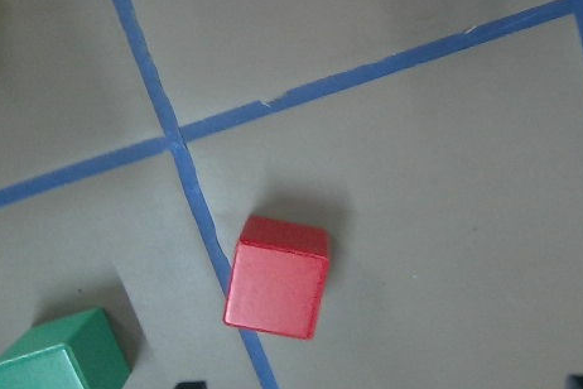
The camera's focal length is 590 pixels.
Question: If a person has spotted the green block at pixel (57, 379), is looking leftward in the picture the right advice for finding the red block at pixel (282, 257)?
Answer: no

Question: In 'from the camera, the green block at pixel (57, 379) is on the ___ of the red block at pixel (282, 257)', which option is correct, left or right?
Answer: left

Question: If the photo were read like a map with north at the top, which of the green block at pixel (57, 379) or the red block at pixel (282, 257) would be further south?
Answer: the green block

